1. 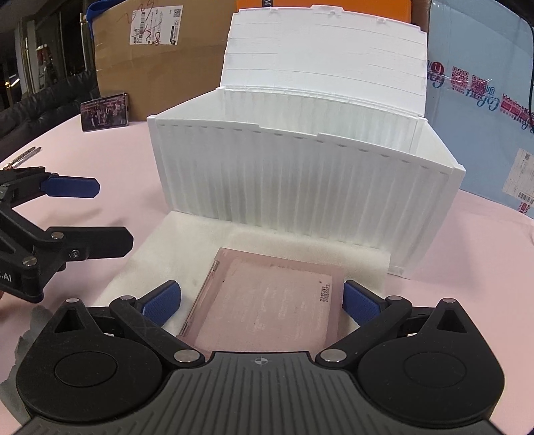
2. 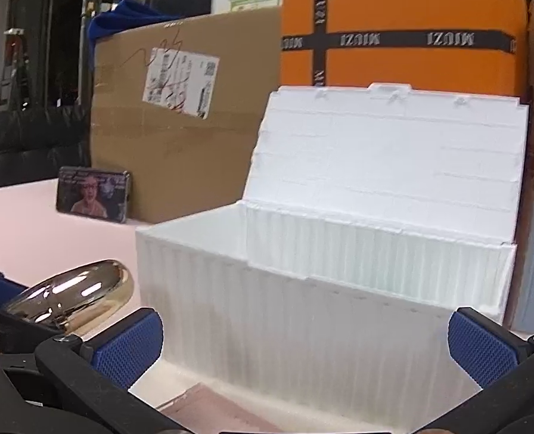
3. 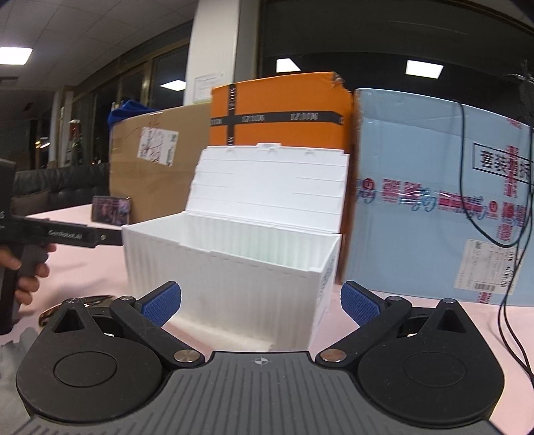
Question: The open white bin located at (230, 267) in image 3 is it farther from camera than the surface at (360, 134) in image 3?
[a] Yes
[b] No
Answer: [b]

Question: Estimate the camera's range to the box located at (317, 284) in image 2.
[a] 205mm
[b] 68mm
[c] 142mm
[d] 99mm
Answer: [a]

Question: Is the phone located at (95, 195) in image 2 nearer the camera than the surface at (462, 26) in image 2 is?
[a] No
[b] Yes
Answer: [a]

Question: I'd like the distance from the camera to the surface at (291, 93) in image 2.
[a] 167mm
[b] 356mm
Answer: [b]

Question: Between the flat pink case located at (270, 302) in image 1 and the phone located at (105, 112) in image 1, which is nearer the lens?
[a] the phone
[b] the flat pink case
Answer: [b]

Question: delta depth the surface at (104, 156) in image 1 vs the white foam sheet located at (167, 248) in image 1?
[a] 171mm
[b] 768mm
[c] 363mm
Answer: [a]

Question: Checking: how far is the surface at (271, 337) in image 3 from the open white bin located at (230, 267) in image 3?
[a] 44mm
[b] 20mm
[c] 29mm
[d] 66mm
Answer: [d]

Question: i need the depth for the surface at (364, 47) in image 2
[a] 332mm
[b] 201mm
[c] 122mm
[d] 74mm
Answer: [a]

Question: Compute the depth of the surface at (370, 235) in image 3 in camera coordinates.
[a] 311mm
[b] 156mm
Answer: [a]

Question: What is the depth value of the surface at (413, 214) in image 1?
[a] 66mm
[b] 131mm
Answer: [b]

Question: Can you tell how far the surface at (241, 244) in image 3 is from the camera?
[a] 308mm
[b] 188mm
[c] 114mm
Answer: [a]

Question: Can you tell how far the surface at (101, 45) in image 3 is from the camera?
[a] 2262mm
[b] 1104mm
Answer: [a]

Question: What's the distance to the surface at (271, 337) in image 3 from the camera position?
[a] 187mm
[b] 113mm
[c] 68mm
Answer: [a]

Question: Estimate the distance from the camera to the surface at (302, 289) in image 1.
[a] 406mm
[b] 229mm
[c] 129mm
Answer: [c]

